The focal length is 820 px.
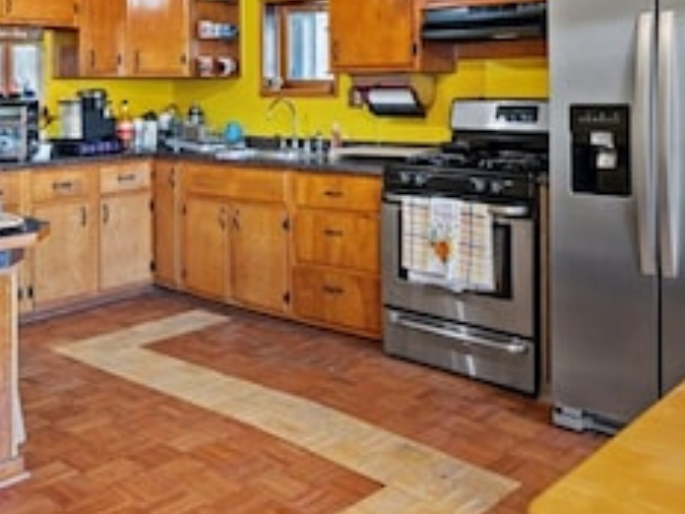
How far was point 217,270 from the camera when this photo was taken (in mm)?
4913

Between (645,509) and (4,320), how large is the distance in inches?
87.2

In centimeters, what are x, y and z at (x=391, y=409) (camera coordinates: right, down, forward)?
(20, 59, 353)

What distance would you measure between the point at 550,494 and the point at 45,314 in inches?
163

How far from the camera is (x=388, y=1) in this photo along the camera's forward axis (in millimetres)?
4214

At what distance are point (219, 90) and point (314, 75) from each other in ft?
2.77

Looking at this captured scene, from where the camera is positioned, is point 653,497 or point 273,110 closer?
point 653,497

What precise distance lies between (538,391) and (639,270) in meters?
0.77

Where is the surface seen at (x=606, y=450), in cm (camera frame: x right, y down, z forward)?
(40, 28, 132)

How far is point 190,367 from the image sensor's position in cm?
401

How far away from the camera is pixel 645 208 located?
3.03 meters

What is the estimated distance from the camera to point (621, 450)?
1.32 m

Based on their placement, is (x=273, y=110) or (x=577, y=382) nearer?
(x=577, y=382)

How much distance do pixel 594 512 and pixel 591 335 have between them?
223 centimetres

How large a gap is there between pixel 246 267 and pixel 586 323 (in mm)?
2091

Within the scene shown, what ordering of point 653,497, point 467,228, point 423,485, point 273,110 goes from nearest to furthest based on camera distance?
1. point 653,497
2. point 423,485
3. point 467,228
4. point 273,110

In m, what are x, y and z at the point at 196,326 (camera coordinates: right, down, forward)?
(-0.81, 0.35, 4.65)

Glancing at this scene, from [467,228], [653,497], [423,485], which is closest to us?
[653,497]

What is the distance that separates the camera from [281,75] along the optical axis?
17.5 feet

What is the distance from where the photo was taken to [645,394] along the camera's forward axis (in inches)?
126

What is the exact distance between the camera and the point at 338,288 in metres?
4.36

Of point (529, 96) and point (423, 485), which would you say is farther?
point (529, 96)

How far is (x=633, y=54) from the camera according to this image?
299cm
